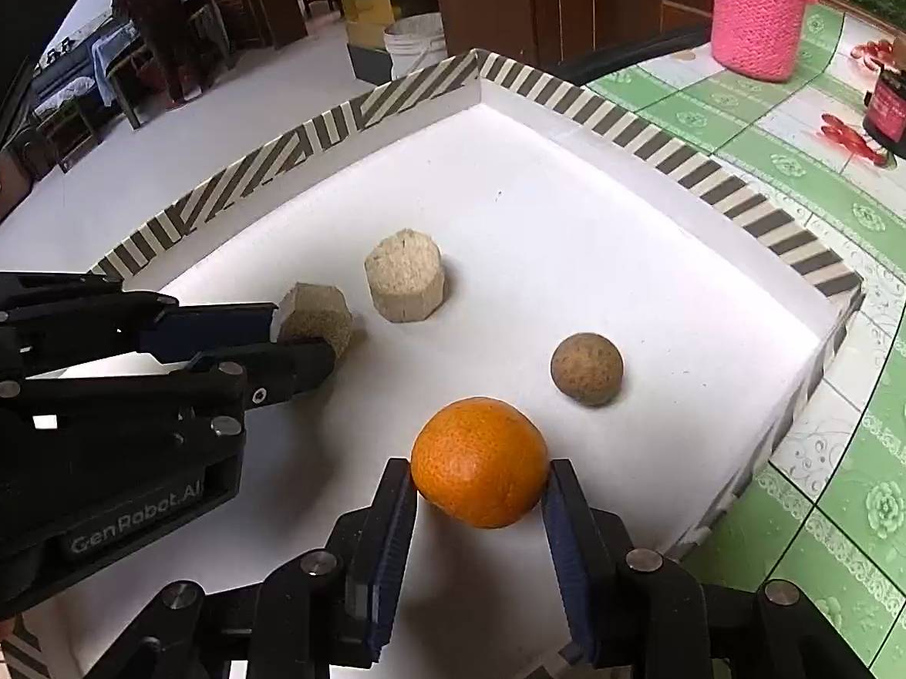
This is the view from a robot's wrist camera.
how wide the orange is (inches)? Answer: 1.3in wide.
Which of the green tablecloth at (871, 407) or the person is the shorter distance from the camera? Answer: That's the green tablecloth.
